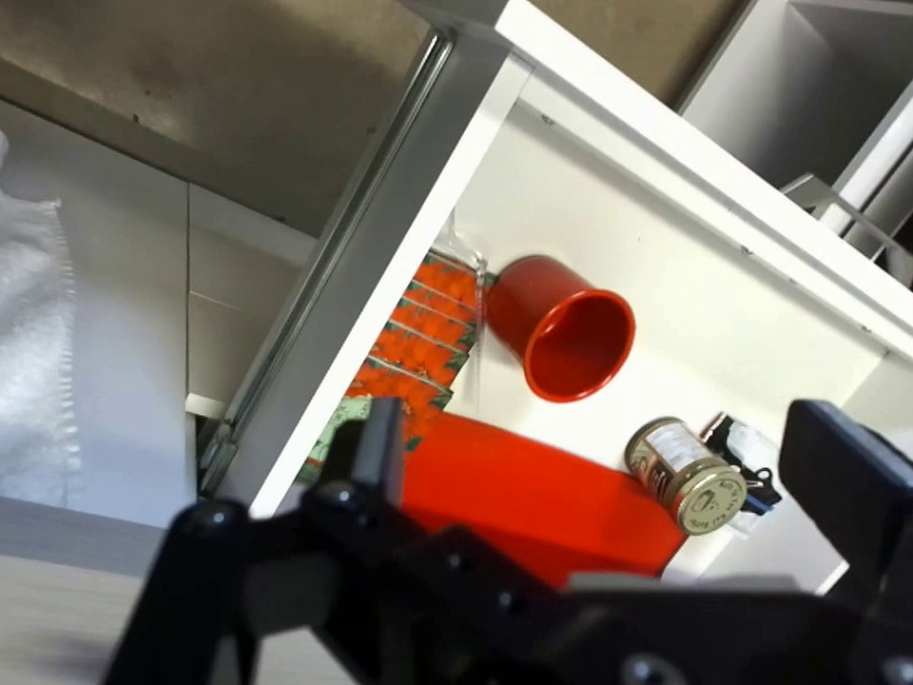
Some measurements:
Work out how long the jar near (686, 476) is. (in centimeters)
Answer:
11 cm
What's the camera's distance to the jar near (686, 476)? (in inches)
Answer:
25 in
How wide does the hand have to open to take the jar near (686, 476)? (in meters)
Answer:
0.07 m
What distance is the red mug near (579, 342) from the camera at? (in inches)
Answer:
22 in
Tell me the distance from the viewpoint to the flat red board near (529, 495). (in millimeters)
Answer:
658 mm
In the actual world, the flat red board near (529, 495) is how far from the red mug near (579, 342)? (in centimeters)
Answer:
17 cm
